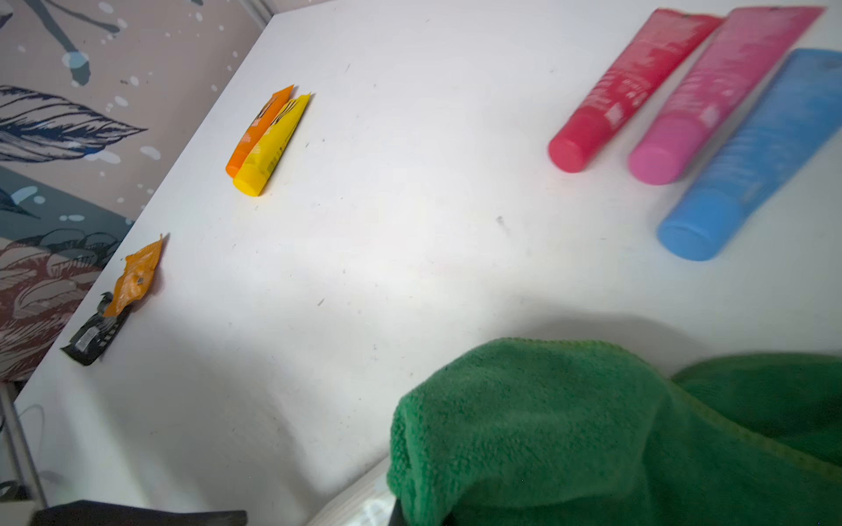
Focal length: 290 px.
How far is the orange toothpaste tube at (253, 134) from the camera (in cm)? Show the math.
Real size ≈ 13.3 cm
Edge pixels: (227, 172), (286, 88)
Size in pixels = √((286 - 227)² + (172 - 88)²) = 103 px
Depth = focal length · real size / size in pixels = 290 · 13.3 / 103 = 37.4 cm
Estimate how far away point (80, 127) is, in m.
0.44
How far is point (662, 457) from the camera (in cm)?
11.9
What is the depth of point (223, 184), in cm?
38.6
